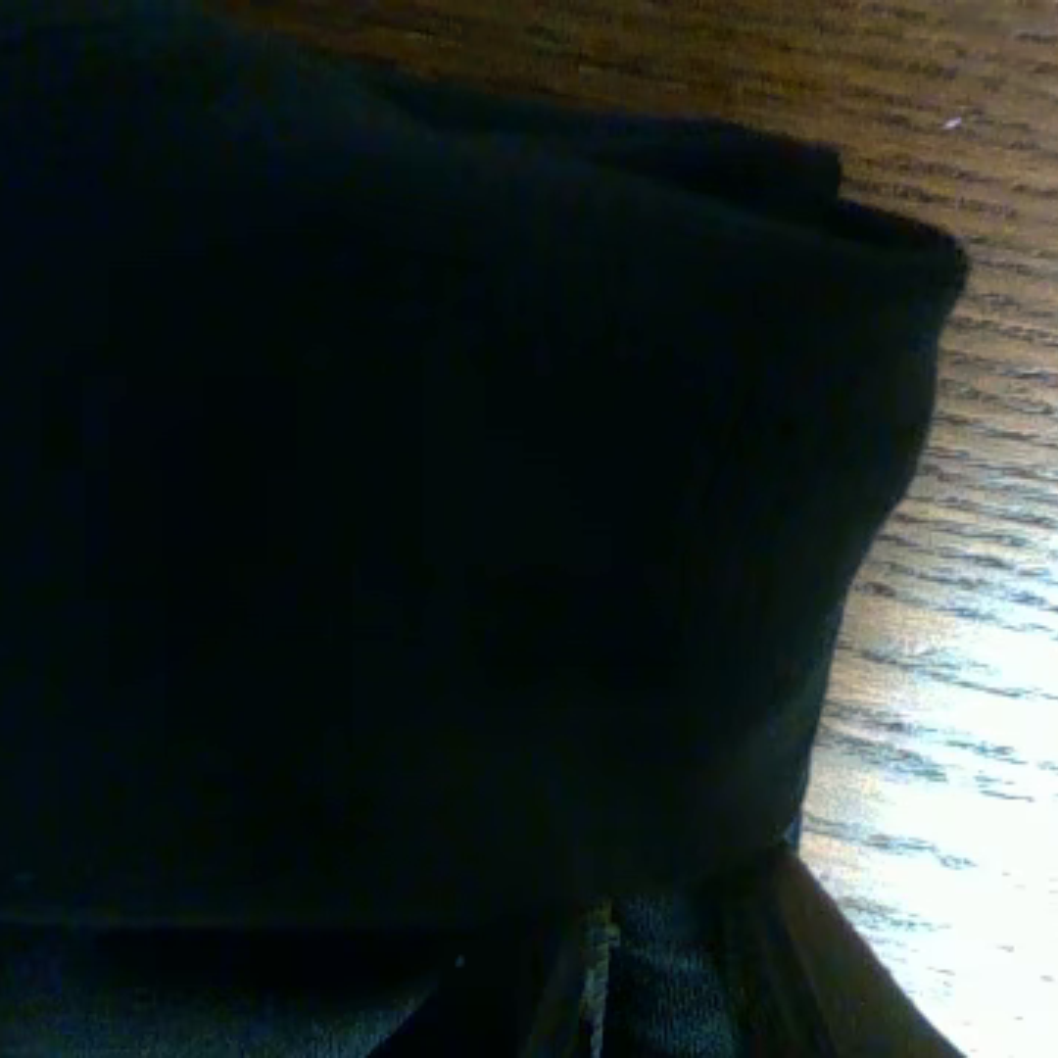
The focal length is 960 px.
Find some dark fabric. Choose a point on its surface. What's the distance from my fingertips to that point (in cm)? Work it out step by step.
Where the fingertips would meet: at (662, 876), depth ≈ 9.5 cm
Dark fabric: at (330, 401), depth ≈ 8.1 cm
Ahead = object depth − fingertip depth = 8.1 − 9.5 = -1.4 cm
Right of the fingertips ≈ -2.8 cm
Down from the fingertips ≈ -4.5 cm
Total distance = √(ahead² + right² + down²) = √((-1.4)² + (-2.8)² + (-4.5)²) = 5.5 cm
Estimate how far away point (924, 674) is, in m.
0.089
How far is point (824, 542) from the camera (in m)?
0.082
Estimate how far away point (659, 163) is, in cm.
7.4
